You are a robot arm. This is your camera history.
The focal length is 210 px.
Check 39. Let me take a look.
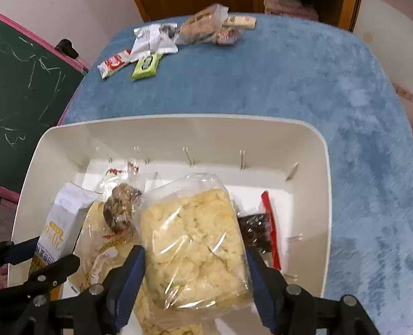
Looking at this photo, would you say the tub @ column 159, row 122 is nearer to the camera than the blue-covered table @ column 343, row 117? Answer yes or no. Yes.
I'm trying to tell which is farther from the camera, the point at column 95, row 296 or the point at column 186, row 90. point at column 186, row 90
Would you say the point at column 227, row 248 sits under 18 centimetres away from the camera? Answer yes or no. Yes.
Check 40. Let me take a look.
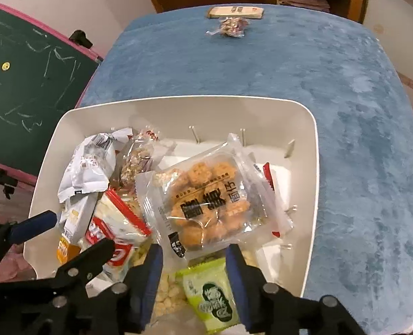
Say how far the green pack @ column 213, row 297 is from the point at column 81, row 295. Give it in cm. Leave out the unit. 11.2
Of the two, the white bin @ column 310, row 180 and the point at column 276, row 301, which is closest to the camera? point at column 276, row 301
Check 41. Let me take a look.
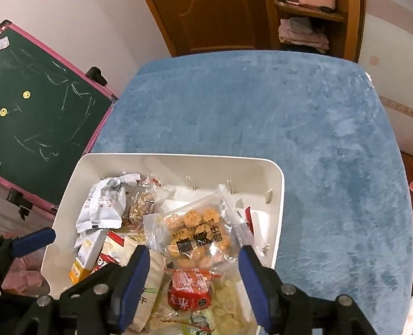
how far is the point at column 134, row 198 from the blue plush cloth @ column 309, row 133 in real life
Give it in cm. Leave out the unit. 31.2
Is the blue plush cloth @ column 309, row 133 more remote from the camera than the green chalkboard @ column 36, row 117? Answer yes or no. No.
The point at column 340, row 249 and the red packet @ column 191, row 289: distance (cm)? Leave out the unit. 20.5
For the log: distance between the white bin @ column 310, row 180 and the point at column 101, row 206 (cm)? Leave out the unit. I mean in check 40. 20.8
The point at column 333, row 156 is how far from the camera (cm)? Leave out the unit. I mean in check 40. 22.4
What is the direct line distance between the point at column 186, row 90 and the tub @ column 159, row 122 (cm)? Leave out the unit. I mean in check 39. 14.5
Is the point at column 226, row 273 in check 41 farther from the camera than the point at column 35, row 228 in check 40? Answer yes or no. Yes.
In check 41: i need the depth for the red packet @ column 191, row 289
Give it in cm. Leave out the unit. 16.9
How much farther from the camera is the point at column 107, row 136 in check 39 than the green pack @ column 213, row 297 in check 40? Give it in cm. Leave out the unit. 5.9
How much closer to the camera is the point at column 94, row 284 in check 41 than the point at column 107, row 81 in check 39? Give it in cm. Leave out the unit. 25.3
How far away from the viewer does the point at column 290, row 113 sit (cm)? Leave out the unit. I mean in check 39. 25.8
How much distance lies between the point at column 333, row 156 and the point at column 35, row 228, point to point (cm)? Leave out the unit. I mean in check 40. 33.8
